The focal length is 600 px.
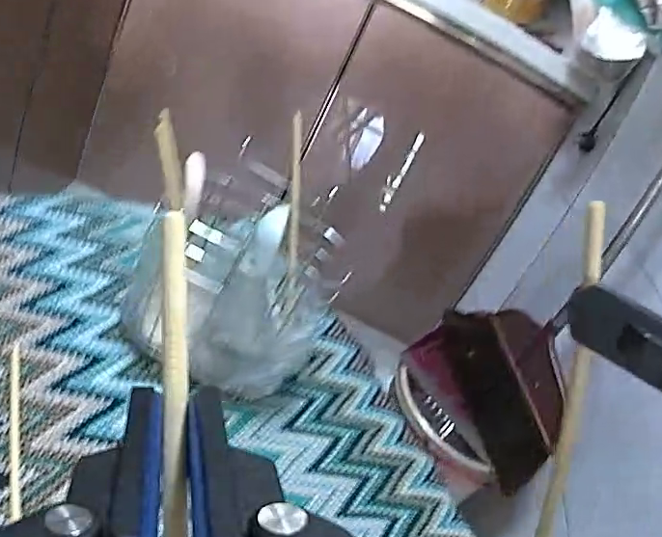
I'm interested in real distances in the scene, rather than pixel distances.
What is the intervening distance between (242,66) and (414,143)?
36.4cm

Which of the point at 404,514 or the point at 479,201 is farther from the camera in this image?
the point at 479,201

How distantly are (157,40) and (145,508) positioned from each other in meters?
1.142

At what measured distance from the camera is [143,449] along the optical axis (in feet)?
0.330

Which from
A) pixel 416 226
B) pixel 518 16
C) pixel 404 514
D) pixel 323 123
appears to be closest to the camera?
pixel 404 514

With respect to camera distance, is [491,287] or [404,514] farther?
[491,287]

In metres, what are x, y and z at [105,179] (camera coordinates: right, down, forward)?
(-0.497, -0.199, 1.240)

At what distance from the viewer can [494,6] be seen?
140.0 centimetres

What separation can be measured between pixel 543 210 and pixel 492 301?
20.1 centimetres

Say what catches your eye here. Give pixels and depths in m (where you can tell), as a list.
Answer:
- bamboo chopstick (176, 294): 0.127 m
- clear glass jar (243, 313)
- maroon dustpan (504, 390): 0.889 m

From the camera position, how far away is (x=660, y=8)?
72.0 cm

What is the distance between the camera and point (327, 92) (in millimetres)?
1102

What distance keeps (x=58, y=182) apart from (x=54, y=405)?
36.12 inches

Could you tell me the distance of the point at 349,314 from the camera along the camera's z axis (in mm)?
1352

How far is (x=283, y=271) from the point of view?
1.359 feet

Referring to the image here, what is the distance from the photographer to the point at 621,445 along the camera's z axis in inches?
31.13

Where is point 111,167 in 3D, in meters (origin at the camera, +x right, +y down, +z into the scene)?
(-0.476, -0.224, 1.222)

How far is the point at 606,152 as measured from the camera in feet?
3.023
